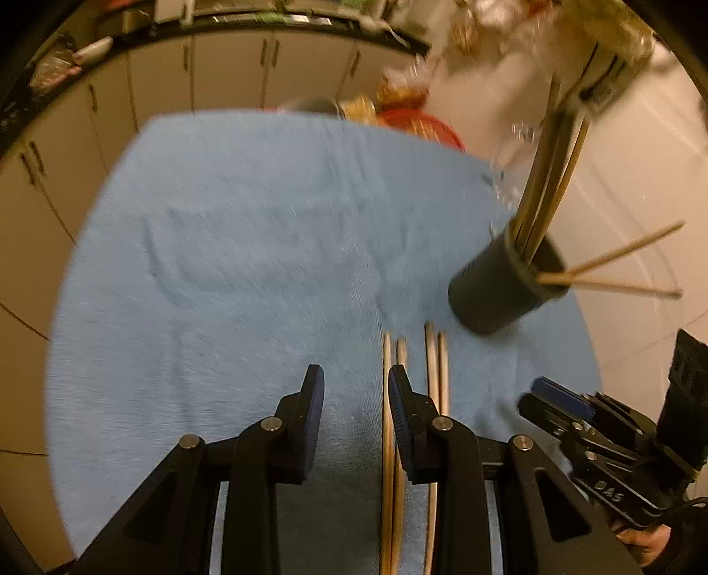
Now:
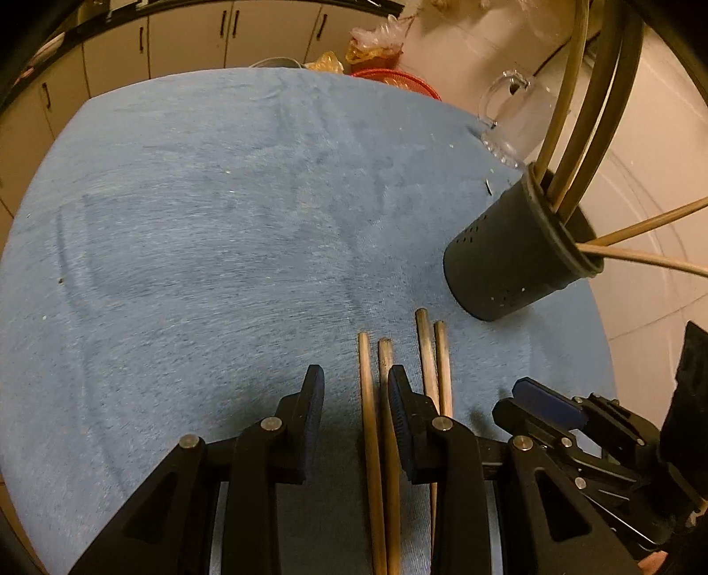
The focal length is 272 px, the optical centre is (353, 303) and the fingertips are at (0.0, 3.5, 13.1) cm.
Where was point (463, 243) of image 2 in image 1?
[463, 276]
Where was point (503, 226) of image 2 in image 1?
[490, 265]
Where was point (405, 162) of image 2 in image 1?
[425, 209]
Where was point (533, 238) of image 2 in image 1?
[510, 274]
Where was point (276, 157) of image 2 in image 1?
[327, 198]
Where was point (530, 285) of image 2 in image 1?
[509, 306]
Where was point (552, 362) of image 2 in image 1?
[537, 372]
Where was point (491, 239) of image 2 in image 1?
[482, 274]
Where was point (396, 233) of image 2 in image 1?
[414, 265]
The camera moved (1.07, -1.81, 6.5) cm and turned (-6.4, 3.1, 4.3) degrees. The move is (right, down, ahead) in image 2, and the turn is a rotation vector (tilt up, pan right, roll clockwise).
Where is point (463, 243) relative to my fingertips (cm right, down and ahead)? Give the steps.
Match in image 1: (463, 276)
Lens distortion: small
With the camera's turn undone = (463, 276) rotated by (6.4, -3.1, -4.3) degrees = (445, 238)
Parallax in x = 445 − 463 = -18 px
Pixels from centre = 445 − 353 = 92 px
Depth = (focal length × move right − pixels from centre × move ahead) / parallax = (272 × 1.07 − 92 × 6.5) / (-18) = (291.04 − 598) / (-18) = -306.96 / (-18) = 17.1 cm
Right of the camera ≈ 7.5 cm
Down from the camera ≈ -4.1 cm
Offset = (right, down, depth) − fingertips = (7.5, -4.1, 17.1) − (0.0, 3.5, 13.1) = (7.5, -7.6, 4.0) cm
Between the fingers? no
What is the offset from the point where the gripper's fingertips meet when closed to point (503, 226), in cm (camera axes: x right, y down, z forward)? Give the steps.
Match in image 1: (490, 265)
Lens distortion: too large to triangulate
Depth ≈ 13.8 cm
Right of the camera ≈ 8.8 cm
Down from the camera ≈ -4.5 cm
Offset = (right, down, depth) − fingertips = (8.8, -4.5, 13.8) − (0.0, 3.5, 13.1) = (8.8, -8.0, 0.7) cm
Between the fingers? no
